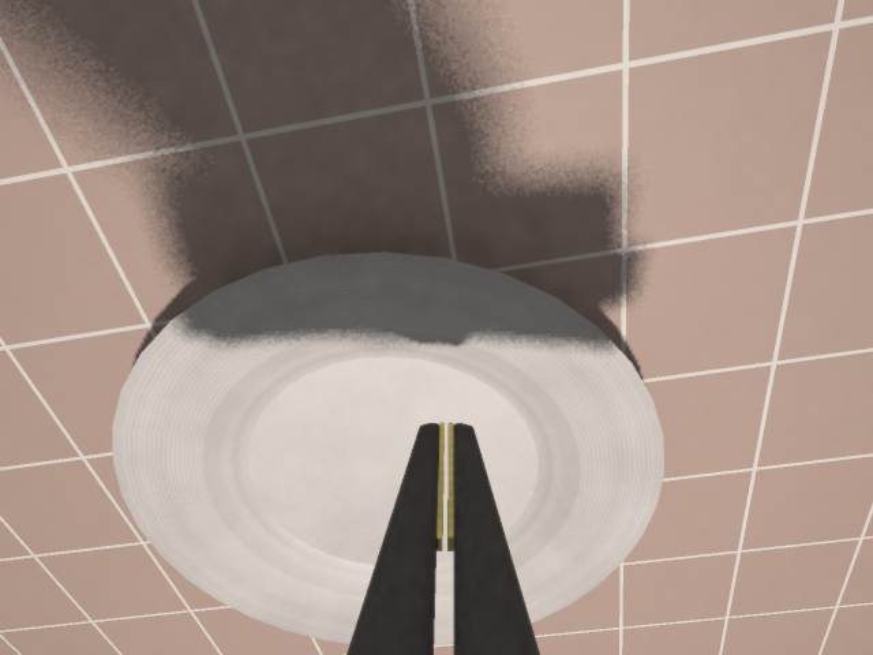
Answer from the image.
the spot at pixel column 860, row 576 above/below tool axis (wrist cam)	down by 122 mm
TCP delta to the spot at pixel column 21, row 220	left by 120 mm, up by 40 mm, forward by 38 mm
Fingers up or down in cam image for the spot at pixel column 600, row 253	up
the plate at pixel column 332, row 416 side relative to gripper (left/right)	left
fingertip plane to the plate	36 mm
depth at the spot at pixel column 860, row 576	232 mm
